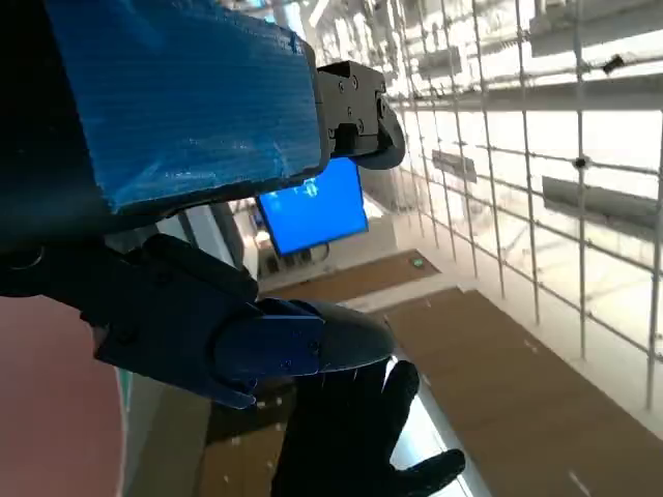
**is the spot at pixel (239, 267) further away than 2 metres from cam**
no

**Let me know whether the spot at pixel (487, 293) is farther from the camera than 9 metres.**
no

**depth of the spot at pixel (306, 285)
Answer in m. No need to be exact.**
4.8 metres

